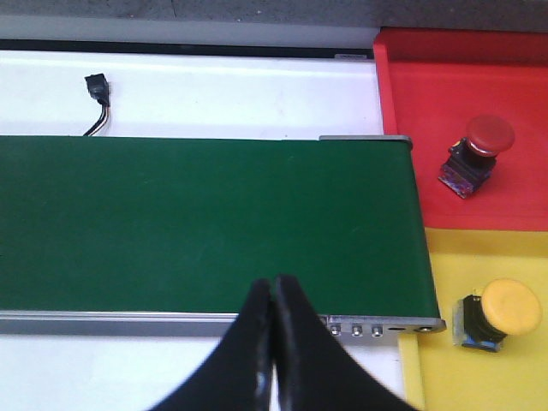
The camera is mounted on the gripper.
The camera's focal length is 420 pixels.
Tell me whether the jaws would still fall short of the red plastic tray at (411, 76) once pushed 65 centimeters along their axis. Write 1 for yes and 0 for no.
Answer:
0
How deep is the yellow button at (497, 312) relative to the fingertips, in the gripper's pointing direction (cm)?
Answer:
13.5 centimeters
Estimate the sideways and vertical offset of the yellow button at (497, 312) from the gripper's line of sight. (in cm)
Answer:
14.3 centimeters right / 9.8 centimeters down
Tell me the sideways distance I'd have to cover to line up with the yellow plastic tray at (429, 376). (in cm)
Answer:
11.8 centimeters right
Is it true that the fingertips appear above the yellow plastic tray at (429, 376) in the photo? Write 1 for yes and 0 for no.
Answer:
1
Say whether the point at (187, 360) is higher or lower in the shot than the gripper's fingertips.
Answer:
lower
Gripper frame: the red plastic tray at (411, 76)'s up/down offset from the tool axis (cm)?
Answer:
2.8 centimeters up
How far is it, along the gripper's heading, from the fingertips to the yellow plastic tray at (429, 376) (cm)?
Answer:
16.1 centimeters
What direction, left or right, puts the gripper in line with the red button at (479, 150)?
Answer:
right
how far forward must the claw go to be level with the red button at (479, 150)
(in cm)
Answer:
24.3 centimeters
